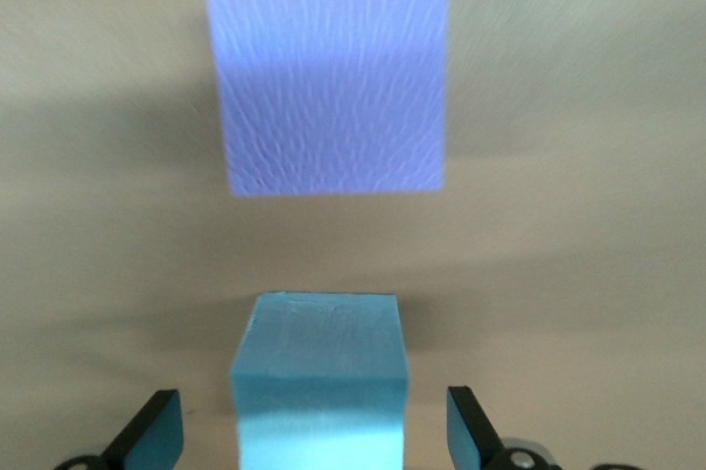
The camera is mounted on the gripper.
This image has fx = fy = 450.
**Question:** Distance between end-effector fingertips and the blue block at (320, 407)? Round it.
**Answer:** 2 centimeters

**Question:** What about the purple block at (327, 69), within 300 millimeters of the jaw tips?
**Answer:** Yes

